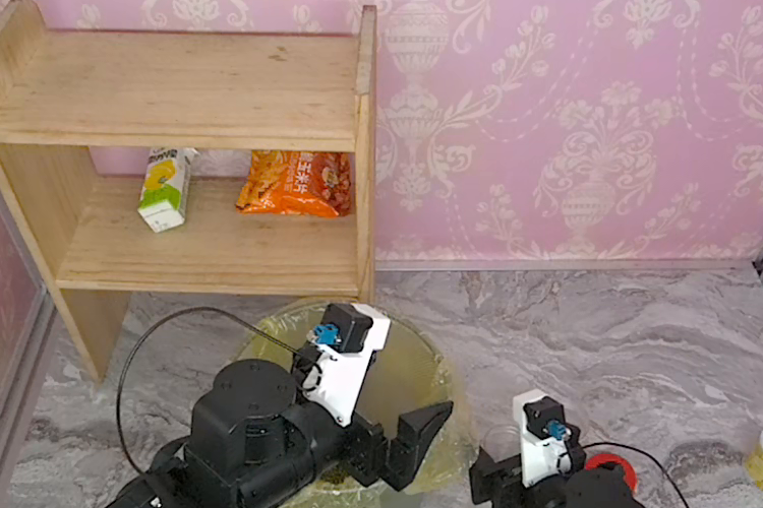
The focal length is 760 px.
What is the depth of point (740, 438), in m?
1.029
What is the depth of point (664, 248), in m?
1.253
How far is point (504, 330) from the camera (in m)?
1.148
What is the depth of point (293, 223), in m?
0.987
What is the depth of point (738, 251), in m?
1.257
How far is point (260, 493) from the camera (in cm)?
55.9
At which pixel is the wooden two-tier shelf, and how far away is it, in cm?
(81, 232), 97.9 cm
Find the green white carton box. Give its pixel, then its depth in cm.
(163, 203), 94.1 cm
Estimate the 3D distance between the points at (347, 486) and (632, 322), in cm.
66.3
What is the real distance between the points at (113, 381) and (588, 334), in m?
0.706
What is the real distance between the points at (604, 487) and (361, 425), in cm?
23.5
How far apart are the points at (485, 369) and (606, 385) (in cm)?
17.3
